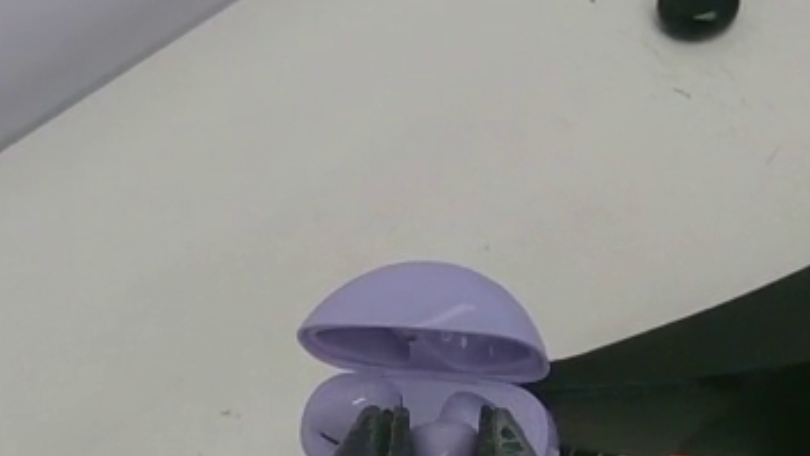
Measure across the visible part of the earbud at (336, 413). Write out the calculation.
Actual span ≈ 2.0 cm
Edge pixels: (301, 439), (385, 378)
Span in the image = √((385 - 301)² + (439 - 378)²) = 104 px
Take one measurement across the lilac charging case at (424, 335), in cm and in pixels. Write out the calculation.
Actual span ≈ 3.5 cm
Edge pixels: (421, 262), (429, 453)
Span in the image = √((429 - 421)² + (453 - 262)²) = 191 px
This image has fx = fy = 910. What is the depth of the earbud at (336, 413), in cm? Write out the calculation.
Depth = focal length × actual span / span in the image = 910 × 2.0 / 104 = 17.5 cm
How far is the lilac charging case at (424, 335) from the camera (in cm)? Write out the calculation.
Depth = focal length × actual span / span in the image = 910 × 3.5 / 191 = 16.7 cm
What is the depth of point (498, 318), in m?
0.160
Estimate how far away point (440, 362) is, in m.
0.168
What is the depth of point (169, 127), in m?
0.611
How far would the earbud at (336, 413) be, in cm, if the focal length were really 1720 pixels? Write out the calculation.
Depth = focal length × actual span / span in the image = 1720 × 2.0 / 104 = 33.1 cm
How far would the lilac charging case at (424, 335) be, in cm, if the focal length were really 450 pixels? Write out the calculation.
Depth = focal length × actual span / span in the image = 450 × 3.5 / 191 = 8.2 cm
